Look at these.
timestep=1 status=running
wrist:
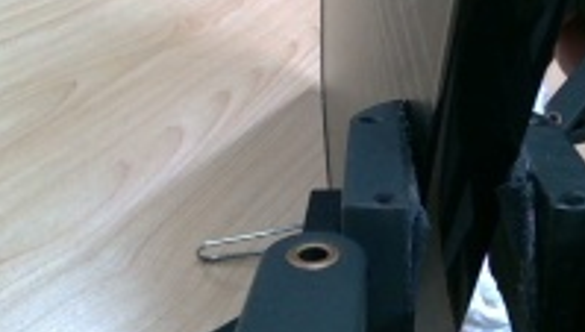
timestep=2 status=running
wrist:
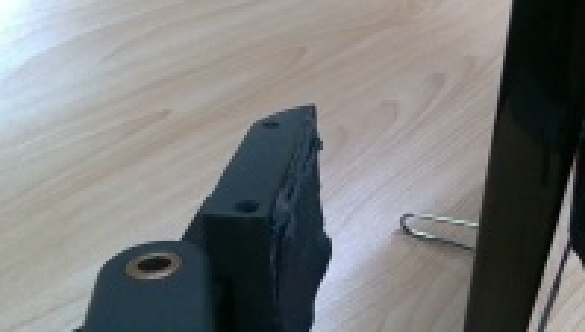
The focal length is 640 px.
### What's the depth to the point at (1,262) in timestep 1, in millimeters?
about 310 mm

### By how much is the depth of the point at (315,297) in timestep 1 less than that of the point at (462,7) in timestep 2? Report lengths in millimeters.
390 mm

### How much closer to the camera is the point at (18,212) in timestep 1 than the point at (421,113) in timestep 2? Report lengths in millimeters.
49 mm

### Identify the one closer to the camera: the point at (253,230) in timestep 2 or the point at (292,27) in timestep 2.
the point at (253,230) in timestep 2

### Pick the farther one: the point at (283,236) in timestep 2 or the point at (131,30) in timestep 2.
the point at (131,30) in timestep 2

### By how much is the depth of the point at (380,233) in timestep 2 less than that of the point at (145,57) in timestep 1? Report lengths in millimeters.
109 mm

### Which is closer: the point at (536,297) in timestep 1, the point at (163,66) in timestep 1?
the point at (536,297) in timestep 1

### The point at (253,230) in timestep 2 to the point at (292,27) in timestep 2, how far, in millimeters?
about 338 mm

